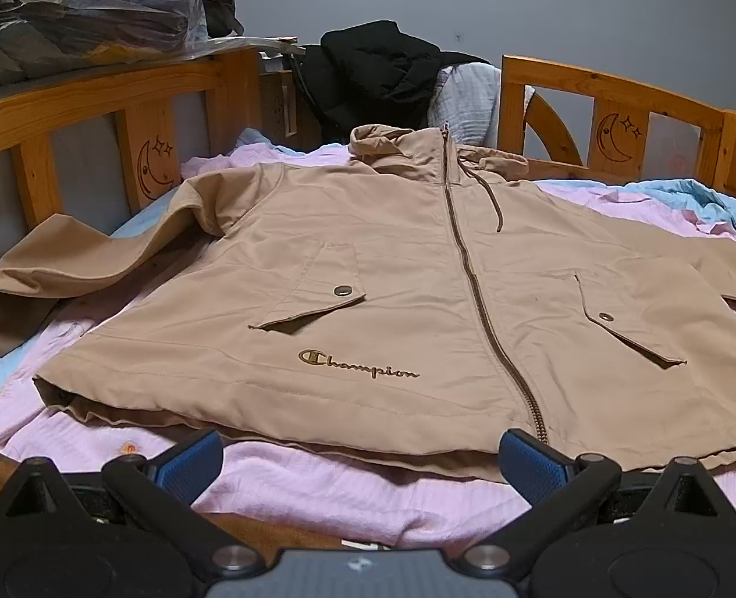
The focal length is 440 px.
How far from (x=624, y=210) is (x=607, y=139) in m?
0.189

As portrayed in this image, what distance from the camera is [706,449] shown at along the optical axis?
0.694ft

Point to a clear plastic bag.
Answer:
(36, 0)

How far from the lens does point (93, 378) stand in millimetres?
224

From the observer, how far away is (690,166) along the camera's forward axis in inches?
28.48

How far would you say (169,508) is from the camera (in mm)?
68

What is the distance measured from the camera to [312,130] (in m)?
1.182

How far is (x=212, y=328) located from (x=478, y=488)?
0.211m

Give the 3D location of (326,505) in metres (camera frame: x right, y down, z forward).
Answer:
(-0.018, 0.090, 0.172)

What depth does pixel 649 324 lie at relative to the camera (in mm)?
354

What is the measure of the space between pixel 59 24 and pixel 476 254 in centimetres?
55.7

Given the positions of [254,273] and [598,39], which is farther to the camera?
[598,39]

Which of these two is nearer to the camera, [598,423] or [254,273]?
[598,423]

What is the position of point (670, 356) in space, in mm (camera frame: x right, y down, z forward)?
(268, 46, 308)

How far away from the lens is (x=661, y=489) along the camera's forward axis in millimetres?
71

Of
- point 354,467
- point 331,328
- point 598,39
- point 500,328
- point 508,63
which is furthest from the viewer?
point 598,39

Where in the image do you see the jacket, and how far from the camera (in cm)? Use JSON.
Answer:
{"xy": [415, 296], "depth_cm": 37.3}

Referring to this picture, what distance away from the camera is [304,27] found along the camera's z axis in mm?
2151

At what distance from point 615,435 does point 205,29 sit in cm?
81.9
